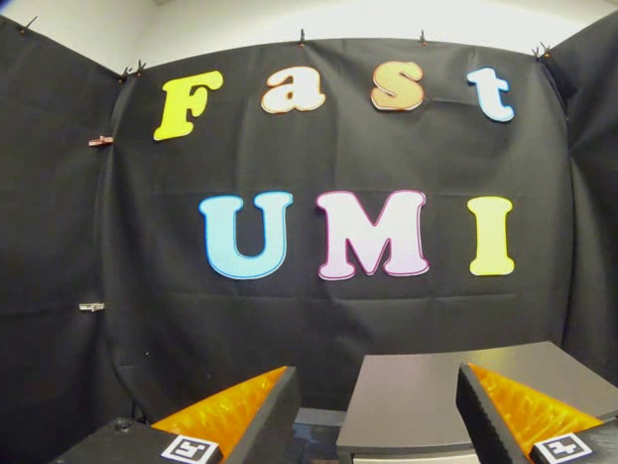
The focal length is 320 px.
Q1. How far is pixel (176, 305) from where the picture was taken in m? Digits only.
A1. 0.808

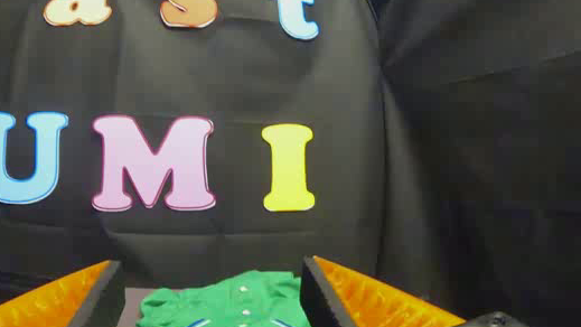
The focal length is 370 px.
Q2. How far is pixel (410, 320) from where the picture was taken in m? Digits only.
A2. 0.105

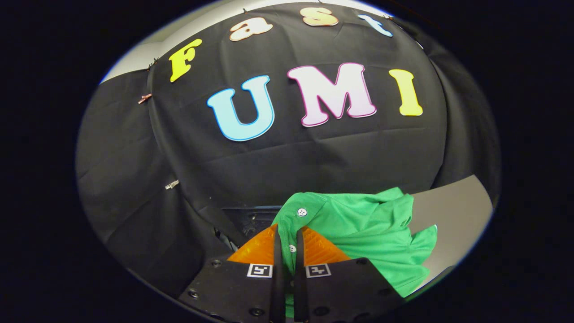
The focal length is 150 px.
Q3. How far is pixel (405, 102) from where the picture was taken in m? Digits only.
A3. 0.495

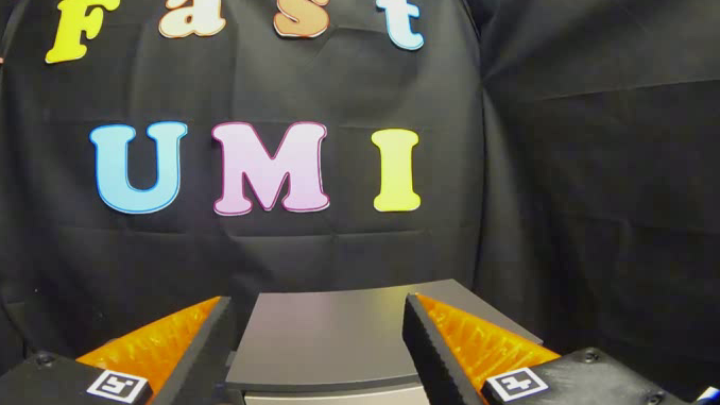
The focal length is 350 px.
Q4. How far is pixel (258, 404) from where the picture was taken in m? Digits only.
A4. 0.312

